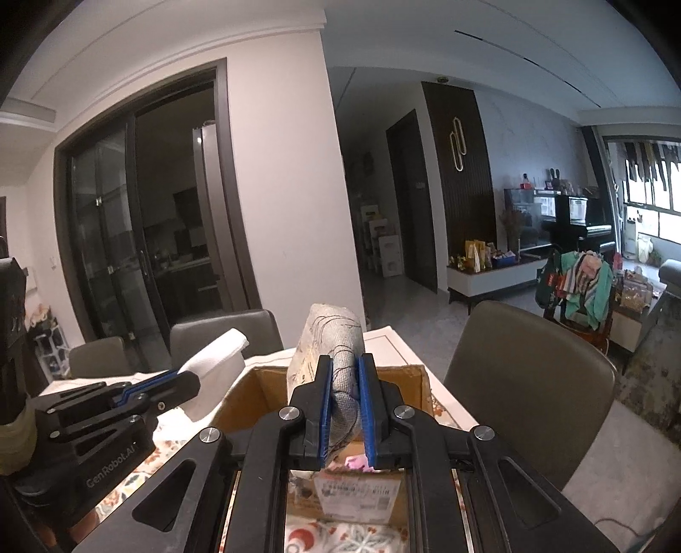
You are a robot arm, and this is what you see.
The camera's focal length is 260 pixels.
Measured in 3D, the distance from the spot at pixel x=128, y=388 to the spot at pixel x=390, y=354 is 0.54 m.
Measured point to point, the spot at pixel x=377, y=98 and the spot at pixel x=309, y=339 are 3.13 m apart.
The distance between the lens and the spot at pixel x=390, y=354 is 0.59 m.
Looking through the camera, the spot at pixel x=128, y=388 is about 0.12 m away.
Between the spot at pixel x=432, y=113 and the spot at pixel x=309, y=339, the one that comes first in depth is the spot at pixel x=309, y=339.
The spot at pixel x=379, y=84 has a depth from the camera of 1.98 m.
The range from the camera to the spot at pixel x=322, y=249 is 1.44 m.
